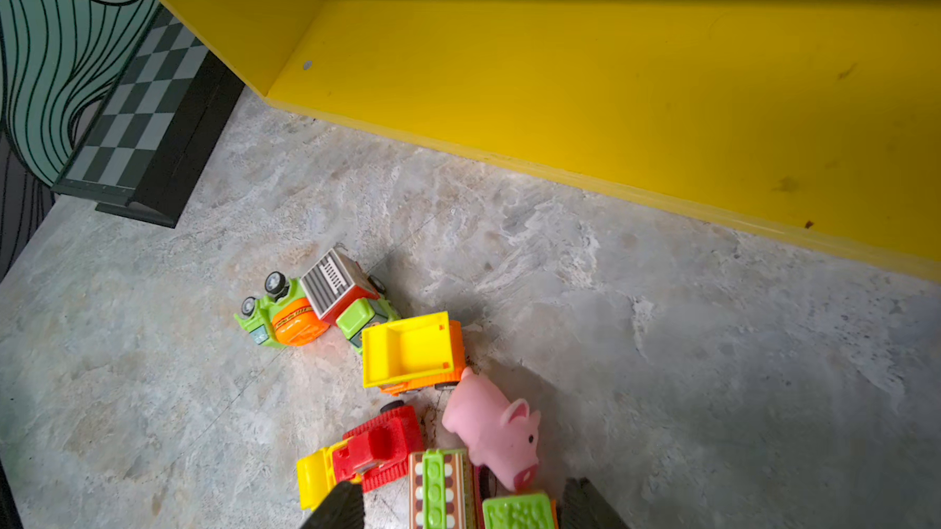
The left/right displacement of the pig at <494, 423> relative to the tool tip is 1.4 cm to the right.
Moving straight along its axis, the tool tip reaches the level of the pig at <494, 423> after 4.1 cm.
